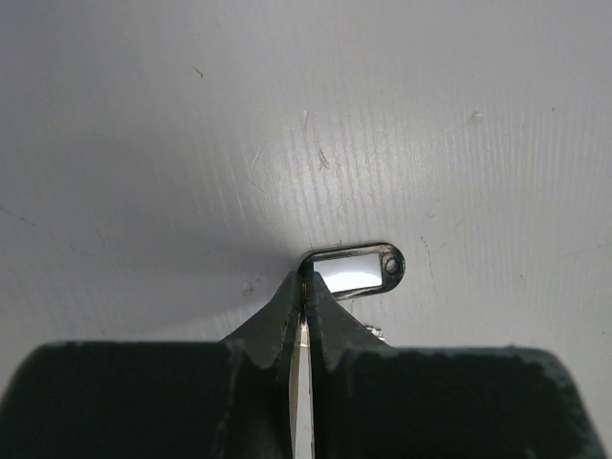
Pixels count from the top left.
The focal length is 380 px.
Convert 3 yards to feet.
3 yards is 9 feet.
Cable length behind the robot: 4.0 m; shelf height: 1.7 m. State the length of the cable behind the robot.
The cable behind the robot is 4.0 m long.
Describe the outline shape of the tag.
The tag is an elongated rectangle with rounded corners.
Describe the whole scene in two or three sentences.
A small tag with a dark rim and a white label lies on a pale grey surface that has some scuffs and marks. Black gripper fingers reach in from the bottom of the photo, with their tips close to the tag and partly covering the view of it.
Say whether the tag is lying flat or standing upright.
The tag is lying flat on the surface.
Is it the case that the spot at (157, 228) is closer to the camera than the dark-rimmed tag at (354, 270)? Reply YES or NO.
YES
